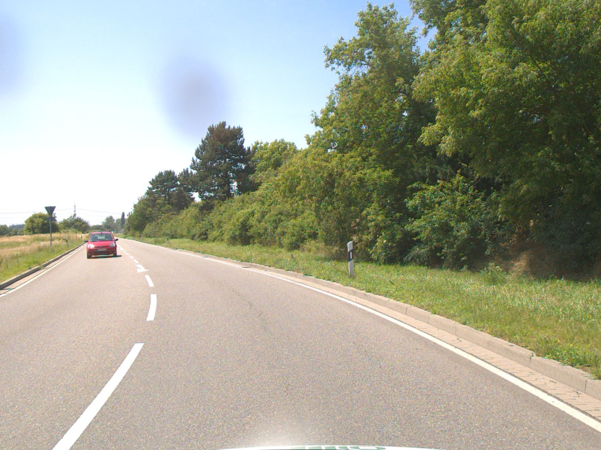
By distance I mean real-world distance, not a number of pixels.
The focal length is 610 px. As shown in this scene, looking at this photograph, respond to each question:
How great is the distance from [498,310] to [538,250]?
28.8 ft

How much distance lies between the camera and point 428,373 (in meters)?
6.52

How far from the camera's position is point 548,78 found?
14950mm

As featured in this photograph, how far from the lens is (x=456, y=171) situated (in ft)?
69.6

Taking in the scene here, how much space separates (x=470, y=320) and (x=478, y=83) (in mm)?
7850

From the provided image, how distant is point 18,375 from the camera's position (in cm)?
669

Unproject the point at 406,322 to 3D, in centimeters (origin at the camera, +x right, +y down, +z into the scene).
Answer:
(170, 149, 970)

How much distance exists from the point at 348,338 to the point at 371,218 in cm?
1390

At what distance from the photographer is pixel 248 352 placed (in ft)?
24.7

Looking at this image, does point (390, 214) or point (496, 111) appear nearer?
point (496, 111)

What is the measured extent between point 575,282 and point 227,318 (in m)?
8.37

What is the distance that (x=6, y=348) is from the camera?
27.4ft

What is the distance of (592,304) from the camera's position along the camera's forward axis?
9.84 m

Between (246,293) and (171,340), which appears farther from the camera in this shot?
(246,293)

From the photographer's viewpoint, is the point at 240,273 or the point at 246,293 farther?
the point at 240,273

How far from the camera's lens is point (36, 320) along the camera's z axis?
10.9m

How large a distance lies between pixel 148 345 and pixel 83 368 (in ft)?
4.09

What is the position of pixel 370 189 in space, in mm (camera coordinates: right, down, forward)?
(2726, -1323, 23687)

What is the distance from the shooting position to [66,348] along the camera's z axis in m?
8.09

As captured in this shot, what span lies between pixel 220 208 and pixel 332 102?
119 feet

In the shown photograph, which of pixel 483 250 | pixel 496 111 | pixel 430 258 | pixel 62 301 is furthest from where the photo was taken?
pixel 430 258

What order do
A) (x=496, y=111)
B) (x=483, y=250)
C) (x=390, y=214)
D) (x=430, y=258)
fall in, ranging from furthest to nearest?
(x=390, y=214), (x=430, y=258), (x=483, y=250), (x=496, y=111)

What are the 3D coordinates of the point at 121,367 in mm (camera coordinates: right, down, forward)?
(-1994, 1518, 6792)
